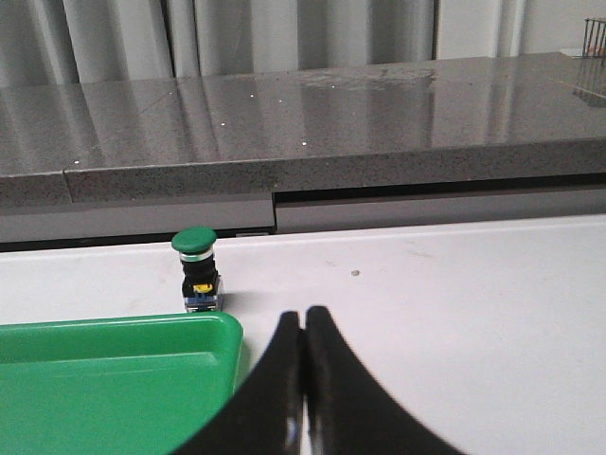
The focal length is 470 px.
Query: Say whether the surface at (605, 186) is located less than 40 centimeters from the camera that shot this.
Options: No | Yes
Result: No
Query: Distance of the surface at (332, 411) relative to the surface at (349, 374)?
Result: 1.2 centimeters
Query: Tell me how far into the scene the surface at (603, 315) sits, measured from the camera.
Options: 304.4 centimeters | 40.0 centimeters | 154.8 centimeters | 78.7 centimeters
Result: 40.0 centimeters
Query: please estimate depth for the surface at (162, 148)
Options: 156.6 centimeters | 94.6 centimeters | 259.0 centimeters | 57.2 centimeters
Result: 57.2 centimeters
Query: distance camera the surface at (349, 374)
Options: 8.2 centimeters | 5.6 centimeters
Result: 8.2 centimeters
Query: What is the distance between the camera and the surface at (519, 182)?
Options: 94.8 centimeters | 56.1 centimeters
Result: 56.1 centimeters
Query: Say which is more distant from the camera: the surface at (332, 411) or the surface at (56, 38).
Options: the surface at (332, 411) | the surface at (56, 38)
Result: the surface at (56, 38)
